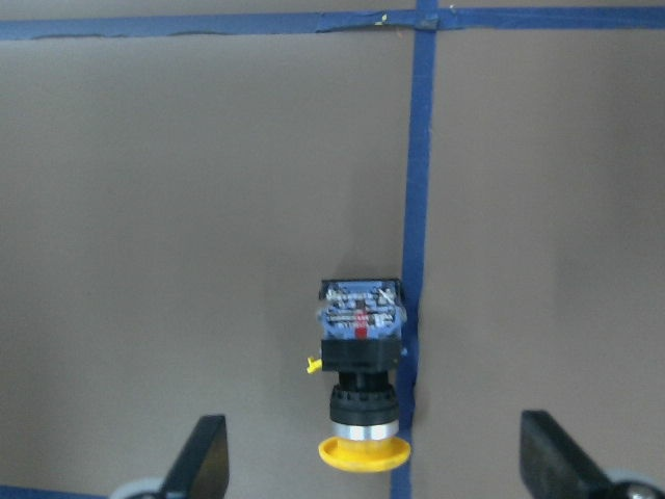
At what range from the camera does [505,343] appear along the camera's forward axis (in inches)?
8.80

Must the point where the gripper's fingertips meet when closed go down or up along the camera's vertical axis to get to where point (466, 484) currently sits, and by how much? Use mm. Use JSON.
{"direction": "down", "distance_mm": 53}

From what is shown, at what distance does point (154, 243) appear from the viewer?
24.2cm

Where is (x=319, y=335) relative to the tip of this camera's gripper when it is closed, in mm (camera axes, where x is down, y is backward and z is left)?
(-16, -74, 19)

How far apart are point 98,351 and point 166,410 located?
46 millimetres

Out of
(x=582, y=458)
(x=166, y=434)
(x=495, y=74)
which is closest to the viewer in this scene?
(x=582, y=458)

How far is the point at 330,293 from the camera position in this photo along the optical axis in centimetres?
20.5

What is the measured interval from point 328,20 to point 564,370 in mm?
197

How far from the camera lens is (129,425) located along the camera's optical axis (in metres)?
0.24

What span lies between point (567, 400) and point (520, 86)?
0.14 m

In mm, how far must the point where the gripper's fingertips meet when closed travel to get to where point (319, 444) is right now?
86

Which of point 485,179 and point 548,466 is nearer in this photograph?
point 548,466

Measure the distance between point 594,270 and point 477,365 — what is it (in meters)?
0.07

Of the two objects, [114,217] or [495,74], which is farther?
[114,217]

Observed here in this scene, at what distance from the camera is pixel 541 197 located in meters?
0.22

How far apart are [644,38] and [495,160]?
0.08 m

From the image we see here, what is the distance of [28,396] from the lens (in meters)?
0.25

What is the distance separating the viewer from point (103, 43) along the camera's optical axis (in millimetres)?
243

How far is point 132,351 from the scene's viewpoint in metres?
0.24

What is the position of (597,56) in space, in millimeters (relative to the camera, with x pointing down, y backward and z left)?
(-87, -217, -119)

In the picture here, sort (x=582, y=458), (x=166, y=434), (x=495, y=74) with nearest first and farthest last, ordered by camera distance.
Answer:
(x=582, y=458) → (x=495, y=74) → (x=166, y=434)

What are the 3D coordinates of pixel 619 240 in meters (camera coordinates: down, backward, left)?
(-0.004, -0.217, -0.128)

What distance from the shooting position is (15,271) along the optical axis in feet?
0.82

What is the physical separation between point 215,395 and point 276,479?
2.01 inches

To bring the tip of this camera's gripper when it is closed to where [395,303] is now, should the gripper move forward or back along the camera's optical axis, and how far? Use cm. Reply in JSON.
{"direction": "forward", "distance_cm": 4.2}

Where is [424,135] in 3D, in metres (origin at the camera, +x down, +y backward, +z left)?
(-0.053, -0.226, -0.042)
